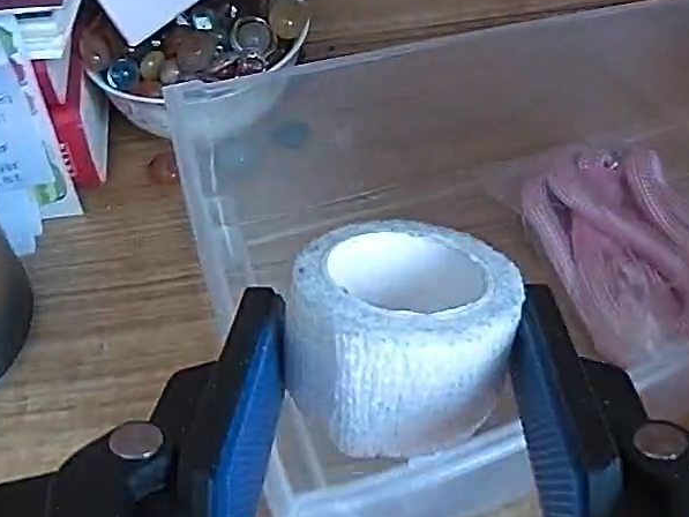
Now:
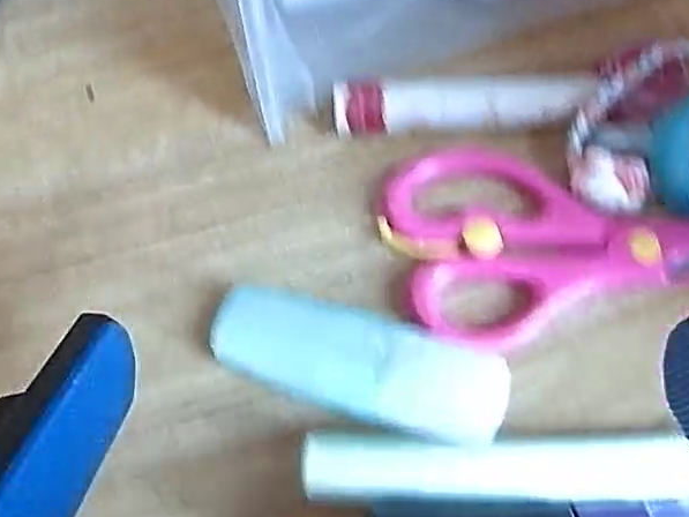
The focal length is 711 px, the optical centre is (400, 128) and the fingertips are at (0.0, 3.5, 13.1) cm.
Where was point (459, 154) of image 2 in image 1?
out of view
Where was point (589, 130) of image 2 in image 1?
out of view
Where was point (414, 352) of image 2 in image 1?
out of view
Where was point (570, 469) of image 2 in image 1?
out of view
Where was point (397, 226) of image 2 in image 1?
out of view
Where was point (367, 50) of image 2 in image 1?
[406, 503]
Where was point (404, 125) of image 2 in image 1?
out of view
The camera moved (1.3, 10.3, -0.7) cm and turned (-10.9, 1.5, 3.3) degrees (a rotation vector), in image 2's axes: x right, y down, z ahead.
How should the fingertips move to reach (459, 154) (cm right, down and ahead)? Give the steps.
In image 1: out of view, so can't triangulate
Estimated depth ~ 20.5 cm
Right of the camera = (x - centre x) * depth / focal length = (459 - 400) * 20.5 / 711 = 1.7 cm
Down from the camera = (y - centre y) * depth / focal length = (154 - 128) * 20.5 / 711 = 0.7 cm
Offset = (right, down, depth) - fingertips = (1.7, 0.7, 20.5) - (0.0, 3.5, 13.1) = (1.7, -2.8, 7.4) cm
Between the fingers? no
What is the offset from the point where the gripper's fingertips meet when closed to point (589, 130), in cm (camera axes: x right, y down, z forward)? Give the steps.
In image 1: out of view, so can't triangulate
Estimated depth ~ 20.3 cm
Right of the camera = (x - centre x) * depth / focal length = (589 - 400) * 20.3 / 711 = 5.4 cm
Down from the camera = (y - centre y) * depth / focal length = (130 - 128) * 20.3 / 711 = 0.1 cm
Offset = (right, down, depth) - fingertips = (5.4, 0.1, 20.3) - (0.0, 3.5, 13.1) = (5.4, -3.4, 7.2) cm
Between the fingers? no
